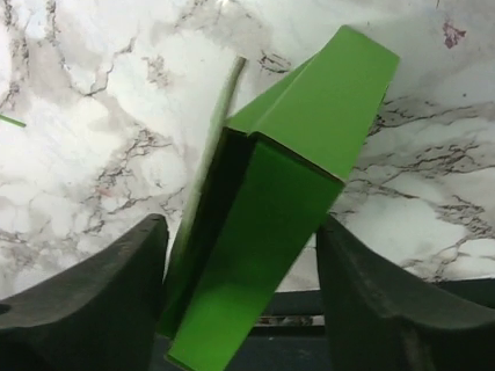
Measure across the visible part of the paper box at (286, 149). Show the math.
Physical size ≈ 13.5 cm
Endpoints: (185, 369), (343, 27)
Size in pixels = √((343 − 185)² + (369 − 27)²) = 377 px
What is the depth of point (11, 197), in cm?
34.4
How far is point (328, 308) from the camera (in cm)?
12.7
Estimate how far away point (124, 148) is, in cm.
25.6
